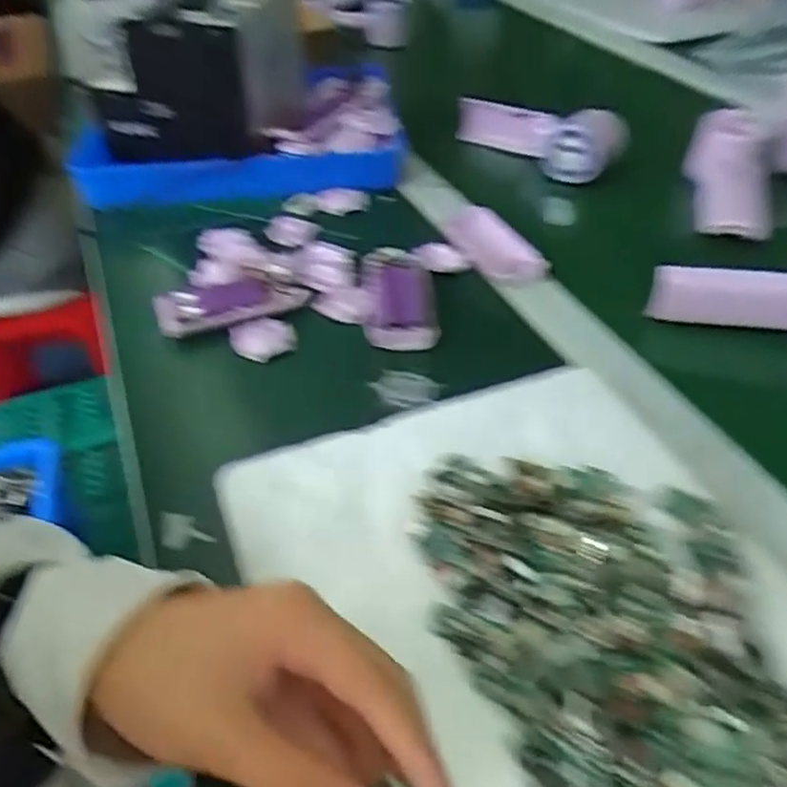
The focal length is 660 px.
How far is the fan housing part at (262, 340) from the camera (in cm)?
48.3
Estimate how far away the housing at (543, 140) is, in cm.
69.0
